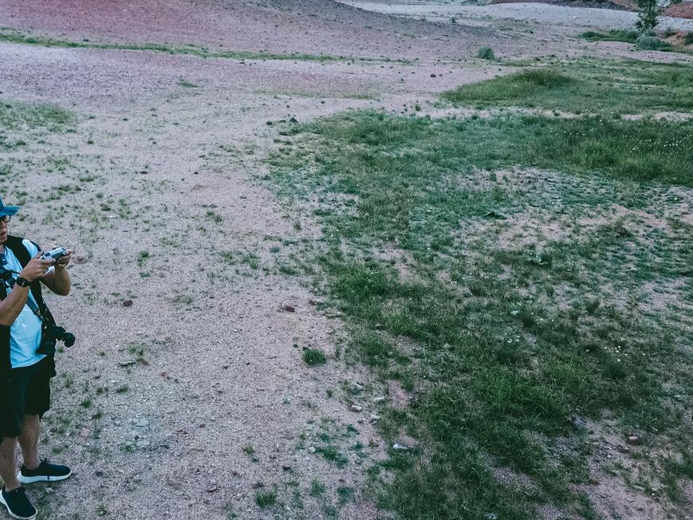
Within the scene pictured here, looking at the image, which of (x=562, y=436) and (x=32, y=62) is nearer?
(x=562, y=436)

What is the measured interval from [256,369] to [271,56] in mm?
24135

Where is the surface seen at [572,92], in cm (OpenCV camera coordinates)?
(690, -515, 2227)

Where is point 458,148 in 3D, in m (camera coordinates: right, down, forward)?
(2.31, -2.33, 14.91)

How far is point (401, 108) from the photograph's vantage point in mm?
19297

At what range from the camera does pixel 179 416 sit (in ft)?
19.2

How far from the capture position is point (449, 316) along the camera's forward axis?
25.7 feet

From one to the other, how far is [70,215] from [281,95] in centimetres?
1133

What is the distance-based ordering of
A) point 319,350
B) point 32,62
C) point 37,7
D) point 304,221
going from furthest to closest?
1. point 37,7
2. point 32,62
3. point 304,221
4. point 319,350

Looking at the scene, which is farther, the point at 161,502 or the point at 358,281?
the point at 358,281

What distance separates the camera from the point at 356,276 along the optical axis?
859cm

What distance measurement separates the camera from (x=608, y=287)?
8.93 metres

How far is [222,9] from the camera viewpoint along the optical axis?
129 feet

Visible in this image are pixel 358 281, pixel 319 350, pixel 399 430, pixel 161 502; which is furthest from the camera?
pixel 358 281

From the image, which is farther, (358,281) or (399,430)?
(358,281)

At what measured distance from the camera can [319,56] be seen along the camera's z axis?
3017 centimetres

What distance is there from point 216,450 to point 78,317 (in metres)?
2.69

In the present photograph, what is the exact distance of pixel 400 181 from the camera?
12.6 metres

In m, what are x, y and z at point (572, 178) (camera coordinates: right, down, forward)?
(4.11, -1.51, 13.29)

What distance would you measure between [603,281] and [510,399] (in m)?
3.34

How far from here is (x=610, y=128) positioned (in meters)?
16.8

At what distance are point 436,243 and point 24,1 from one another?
34378 mm

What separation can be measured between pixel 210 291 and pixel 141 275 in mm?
950
